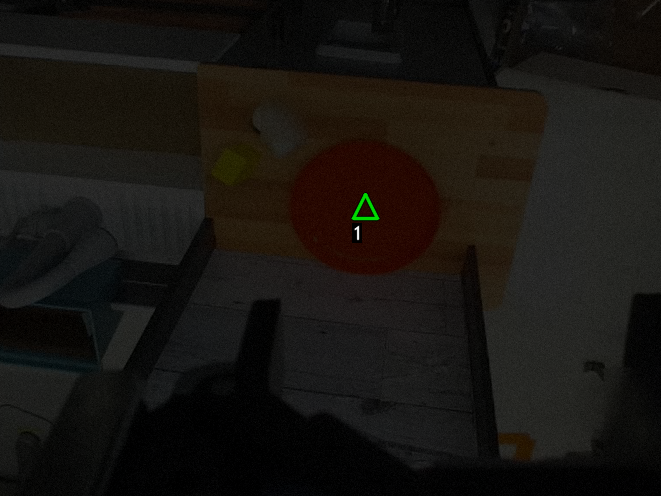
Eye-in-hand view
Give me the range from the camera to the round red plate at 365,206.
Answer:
roughly 774 millimeters
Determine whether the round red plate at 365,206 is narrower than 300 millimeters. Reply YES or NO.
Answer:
YES
